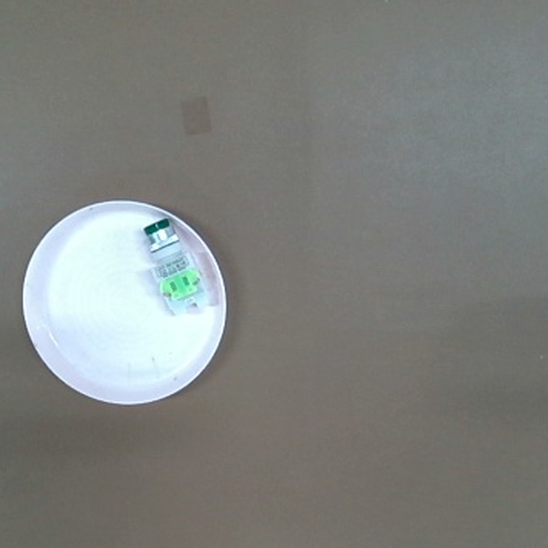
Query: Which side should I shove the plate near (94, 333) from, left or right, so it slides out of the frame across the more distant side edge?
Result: left
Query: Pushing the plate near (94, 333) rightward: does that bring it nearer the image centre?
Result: yes
